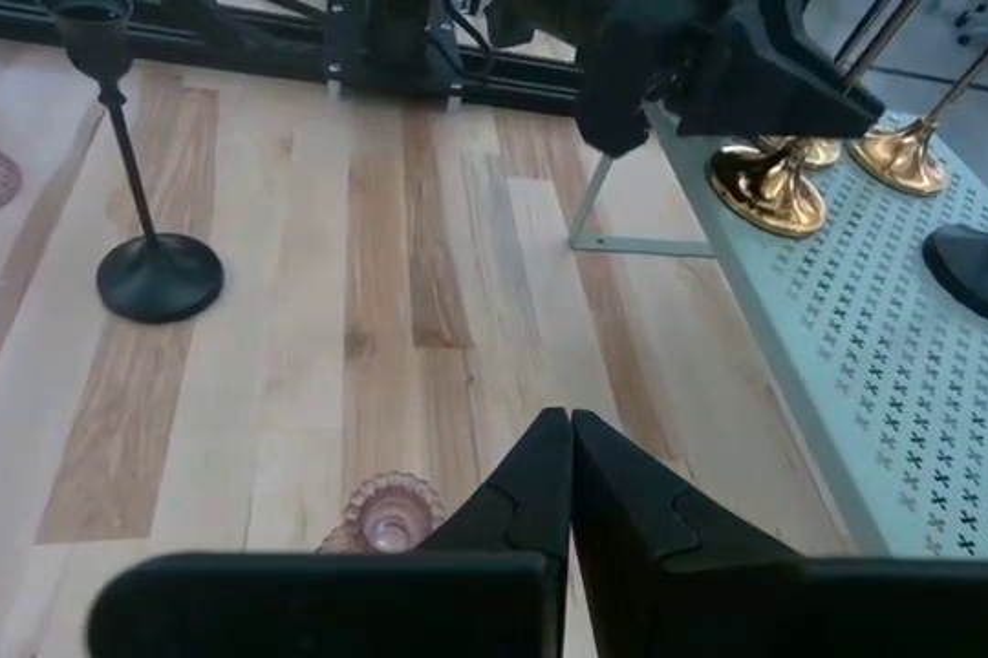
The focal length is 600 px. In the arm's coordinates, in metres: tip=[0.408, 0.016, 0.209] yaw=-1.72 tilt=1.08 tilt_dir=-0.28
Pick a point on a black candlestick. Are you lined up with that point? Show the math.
Black candlestick: pixel (160, 273)
Where the gripper would land if lowered vertically: below the image
Offset right in the image ≈ -0.180 m
Offset up in the image ≈ 0.195 m
Image right, in the arm's axes = (cos(yaw), sin(yaw)) = (cos(-1.72), sin(-1.72)) = (-0.149, -0.989)
Image up, in the arm's axes = (-sin(yaw), cos(yaw)) = (0.989, -0.149)
Move = offset right × image right + offset up × image up = -0.180 × (-0.149, -0.989) + 0.195 × (0.989, -0.149) = (0.220, 0.149) m
New position = tip + move = (0.408, 0.016) + (0.220, 0.149) = (0.628, 0.165) m
Length of the move = √(0.220² + 0.149²) = 0.266 m
Lined up (within 0.02 m)? 0.266 ≥ 0.02, so no
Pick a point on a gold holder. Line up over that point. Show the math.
Gold holder: pixel (762, 185)
Where the gripper would land if lowered vertically: below the image
Offset right in the image ≈ 0.131 m
Offset up in the image ≈ 0.195 m
Image right, in the arm's axes = (cos(yaw), sin(yaw)) = (cos(-1.72), sin(-1.72)) = (-0.149, -0.989)
Image up, in the arm's axes = (-sin(yaw), cos(yaw)) = (0.989, -0.149)
Move = offset right × image right + offset up × image up = 0.131 × (-0.149, -0.989) + 0.195 × (0.989, -0.149) = (0.173, -0.159) m
New position = tip + move = (0.408, 0.016) + (0.173, -0.159) = (0.581, -0.143) m
Length of the move = √(0.173² + (-0.159)²) = 0.235 m
Lined up before moving (within 0.02 m)? 0.235 ≥ 0.02, so no
